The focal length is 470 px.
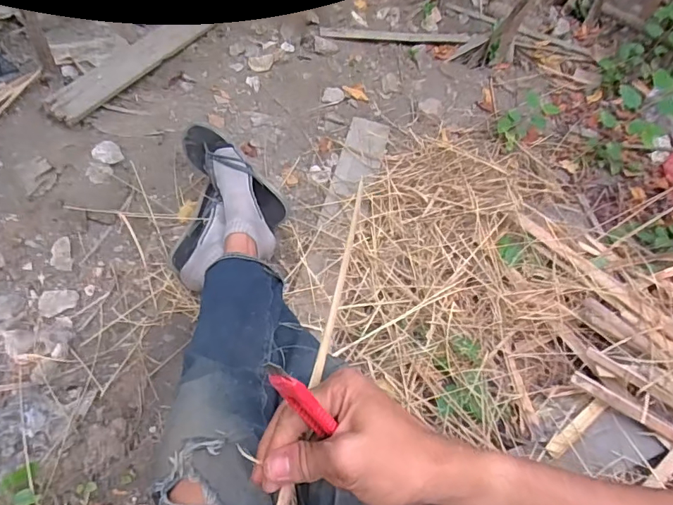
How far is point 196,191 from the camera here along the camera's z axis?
104.2cm

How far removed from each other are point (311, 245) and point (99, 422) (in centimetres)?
51.4

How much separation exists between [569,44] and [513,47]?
23.9 cm

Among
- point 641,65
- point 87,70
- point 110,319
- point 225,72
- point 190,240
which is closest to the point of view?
point 110,319

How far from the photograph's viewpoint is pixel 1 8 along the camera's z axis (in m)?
1.120

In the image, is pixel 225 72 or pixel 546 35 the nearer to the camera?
pixel 225 72

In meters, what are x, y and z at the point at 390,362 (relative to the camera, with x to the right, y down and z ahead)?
(0.100, 0.203, 0.869)

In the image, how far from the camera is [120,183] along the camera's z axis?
1024 mm

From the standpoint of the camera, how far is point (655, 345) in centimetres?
84.5

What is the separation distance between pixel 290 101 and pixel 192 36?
321 millimetres

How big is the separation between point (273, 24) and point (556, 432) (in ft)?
3.996

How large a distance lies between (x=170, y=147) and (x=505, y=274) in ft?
2.641

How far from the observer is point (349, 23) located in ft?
4.685

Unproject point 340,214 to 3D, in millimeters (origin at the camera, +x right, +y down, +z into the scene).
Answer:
(8, -86, 1072)

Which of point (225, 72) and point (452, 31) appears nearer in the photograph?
point (225, 72)

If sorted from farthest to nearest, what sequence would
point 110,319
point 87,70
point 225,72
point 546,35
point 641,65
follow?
point 546,35 > point 641,65 > point 225,72 > point 87,70 > point 110,319

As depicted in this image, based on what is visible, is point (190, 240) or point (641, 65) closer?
point (190, 240)

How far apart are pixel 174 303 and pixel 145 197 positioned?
10.53 inches

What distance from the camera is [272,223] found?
95.3 centimetres

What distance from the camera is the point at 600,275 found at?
37.33 inches

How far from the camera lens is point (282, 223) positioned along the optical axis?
1.026 metres

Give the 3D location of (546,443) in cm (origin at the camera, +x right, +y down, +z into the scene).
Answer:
(34.8, 31.7, 78.4)

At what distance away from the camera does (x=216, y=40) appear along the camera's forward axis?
4.237 ft
